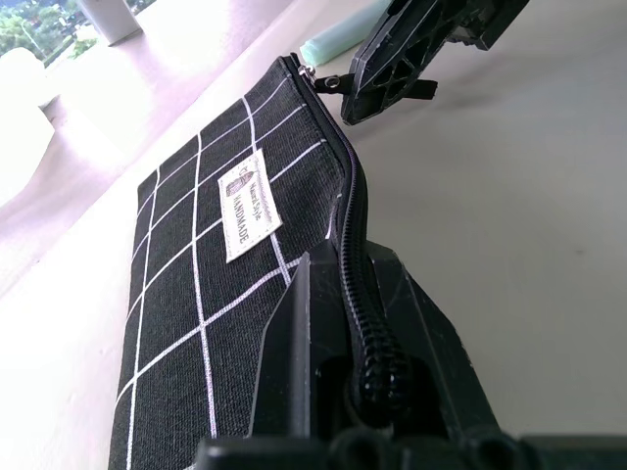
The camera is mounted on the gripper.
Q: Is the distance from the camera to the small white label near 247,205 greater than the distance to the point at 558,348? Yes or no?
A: yes
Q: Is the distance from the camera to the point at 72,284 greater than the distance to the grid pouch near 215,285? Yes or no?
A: yes
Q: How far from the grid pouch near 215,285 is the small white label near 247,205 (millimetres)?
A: 34
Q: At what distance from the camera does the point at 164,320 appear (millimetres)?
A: 140
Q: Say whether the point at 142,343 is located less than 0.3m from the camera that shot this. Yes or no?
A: yes
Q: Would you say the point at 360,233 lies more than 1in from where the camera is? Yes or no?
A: yes
